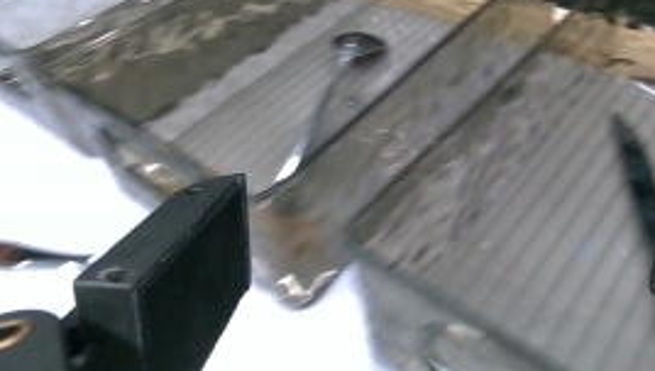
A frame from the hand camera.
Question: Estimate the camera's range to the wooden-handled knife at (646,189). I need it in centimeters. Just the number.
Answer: 25.0

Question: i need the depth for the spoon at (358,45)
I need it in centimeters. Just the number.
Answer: 36.2

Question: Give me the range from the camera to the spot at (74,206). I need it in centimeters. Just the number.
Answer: 31.1

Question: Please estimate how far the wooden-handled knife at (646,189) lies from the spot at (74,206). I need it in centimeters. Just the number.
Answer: 30.4

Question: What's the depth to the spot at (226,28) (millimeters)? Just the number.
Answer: 337

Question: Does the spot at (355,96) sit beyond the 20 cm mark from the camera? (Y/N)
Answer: Y

